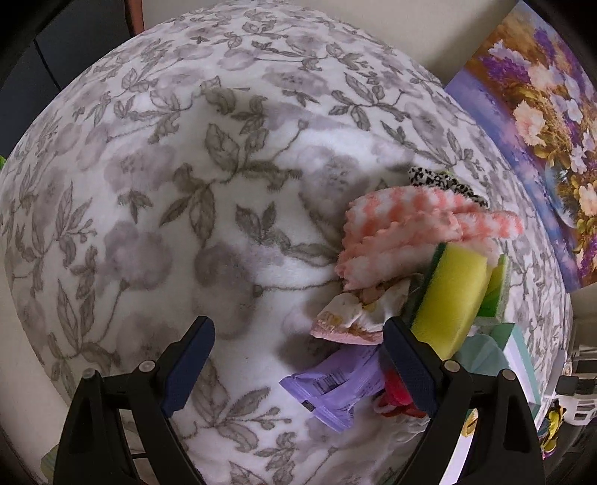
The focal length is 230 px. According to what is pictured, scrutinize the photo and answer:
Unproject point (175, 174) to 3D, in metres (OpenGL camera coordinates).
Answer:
(-0.094, 0.063, -0.151)

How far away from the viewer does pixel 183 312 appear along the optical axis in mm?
135

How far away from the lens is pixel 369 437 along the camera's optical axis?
138mm

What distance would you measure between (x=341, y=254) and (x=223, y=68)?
0.243 m

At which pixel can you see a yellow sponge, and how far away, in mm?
(453, 299), 88 mm

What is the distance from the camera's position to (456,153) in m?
0.220

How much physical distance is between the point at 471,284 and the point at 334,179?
127 millimetres

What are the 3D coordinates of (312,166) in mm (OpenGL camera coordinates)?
(12, 71, -172)

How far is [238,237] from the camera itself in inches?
5.97

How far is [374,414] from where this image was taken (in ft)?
0.468

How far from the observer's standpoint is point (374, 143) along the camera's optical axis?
6.86 inches

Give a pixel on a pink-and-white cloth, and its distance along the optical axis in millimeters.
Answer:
[403,231], 134 millimeters

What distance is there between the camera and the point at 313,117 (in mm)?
166

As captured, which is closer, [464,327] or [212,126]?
[464,327]

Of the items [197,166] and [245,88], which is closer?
[197,166]

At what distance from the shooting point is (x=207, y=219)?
5.90 inches

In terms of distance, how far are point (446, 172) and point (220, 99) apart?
22.7cm

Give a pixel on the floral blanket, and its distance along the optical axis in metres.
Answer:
(187, 187), 0.151 metres

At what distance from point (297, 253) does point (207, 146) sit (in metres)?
0.114

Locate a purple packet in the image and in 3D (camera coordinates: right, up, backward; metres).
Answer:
(336, 384), at (0.023, -0.075, -0.116)

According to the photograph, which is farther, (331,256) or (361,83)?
(361,83)
